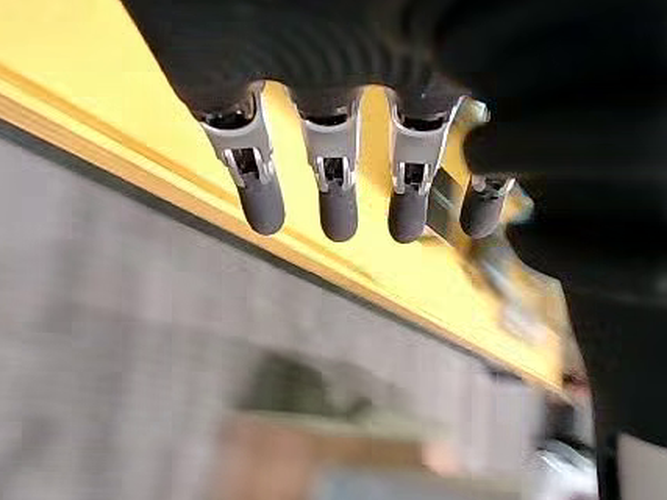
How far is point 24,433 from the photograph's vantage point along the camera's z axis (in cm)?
52.4

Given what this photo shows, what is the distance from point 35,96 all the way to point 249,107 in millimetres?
309

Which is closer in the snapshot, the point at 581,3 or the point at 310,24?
the point at 581,3

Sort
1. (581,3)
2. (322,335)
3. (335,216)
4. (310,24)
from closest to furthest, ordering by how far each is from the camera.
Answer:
(581,3), (310,24), (335,216), (322,335)

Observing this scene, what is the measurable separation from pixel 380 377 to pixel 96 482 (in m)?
0.583

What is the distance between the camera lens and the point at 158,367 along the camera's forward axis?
637 mm

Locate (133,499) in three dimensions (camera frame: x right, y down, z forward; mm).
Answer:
(-254, 318, 598)

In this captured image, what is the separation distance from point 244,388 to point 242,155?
63.8 centimetres

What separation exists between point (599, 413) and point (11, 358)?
0.601 m

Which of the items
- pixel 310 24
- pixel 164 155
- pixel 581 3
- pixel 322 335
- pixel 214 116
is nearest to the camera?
pixel 581 3

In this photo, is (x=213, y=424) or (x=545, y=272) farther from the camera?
(x=213, y=424)

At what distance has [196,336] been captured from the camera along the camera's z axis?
68.0cm

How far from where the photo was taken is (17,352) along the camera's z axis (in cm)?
52.7

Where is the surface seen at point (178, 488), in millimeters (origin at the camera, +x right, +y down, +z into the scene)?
(-213, 329, 642)

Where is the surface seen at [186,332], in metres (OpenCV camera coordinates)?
(-0.201, 0.116, 0.671)

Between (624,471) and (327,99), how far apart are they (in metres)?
0.105

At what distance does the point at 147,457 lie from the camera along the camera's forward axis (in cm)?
61.5

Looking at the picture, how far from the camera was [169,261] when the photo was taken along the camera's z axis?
66.1 cm

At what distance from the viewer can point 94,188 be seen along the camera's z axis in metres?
0.600

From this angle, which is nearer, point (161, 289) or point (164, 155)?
point (164, 155)

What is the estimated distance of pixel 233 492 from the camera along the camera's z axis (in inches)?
25.47

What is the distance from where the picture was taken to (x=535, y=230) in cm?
6.2

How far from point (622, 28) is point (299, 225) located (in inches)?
20.49
